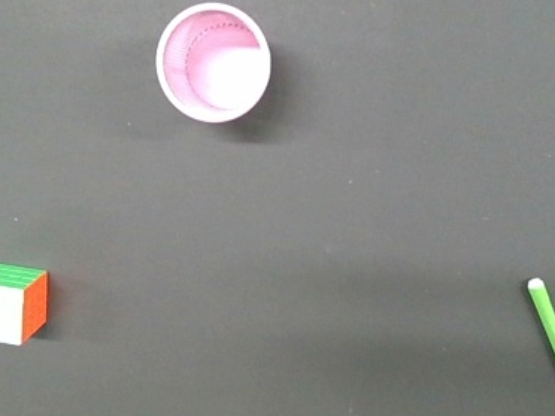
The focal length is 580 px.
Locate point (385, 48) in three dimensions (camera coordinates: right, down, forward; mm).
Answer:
(100, -147, 548)

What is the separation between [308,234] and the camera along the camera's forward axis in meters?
0.585

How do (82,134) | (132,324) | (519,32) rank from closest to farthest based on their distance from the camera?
(519,32)
(82,134)
(132,324)

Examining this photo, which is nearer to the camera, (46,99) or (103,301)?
(46,99)

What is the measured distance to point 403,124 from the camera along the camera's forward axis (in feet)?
1.838

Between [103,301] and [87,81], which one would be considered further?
[103,301]

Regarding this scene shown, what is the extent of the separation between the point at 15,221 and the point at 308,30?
1.154 ft

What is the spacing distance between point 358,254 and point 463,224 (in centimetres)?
10.7

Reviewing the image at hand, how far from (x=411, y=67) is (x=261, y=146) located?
0.518ft

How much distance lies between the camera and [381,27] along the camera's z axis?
1.786 feet

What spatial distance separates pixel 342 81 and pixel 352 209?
0.124m

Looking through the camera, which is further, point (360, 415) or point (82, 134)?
point (360, 415)

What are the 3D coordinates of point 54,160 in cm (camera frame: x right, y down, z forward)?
(-22.4, -4.8, 58.1)

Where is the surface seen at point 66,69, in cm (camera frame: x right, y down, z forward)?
(-20.3, -13.3, 56.4)

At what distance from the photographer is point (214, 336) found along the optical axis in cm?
61.2

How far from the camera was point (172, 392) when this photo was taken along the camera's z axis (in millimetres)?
627

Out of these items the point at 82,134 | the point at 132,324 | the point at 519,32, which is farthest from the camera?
the point at 132,324

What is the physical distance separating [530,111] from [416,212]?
0.460ft

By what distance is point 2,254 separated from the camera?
1.979 ft

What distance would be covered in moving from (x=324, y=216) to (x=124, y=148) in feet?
0.688

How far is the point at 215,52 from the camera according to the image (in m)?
0.551

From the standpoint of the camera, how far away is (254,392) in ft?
2.042

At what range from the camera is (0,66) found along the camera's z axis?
0.565 metres
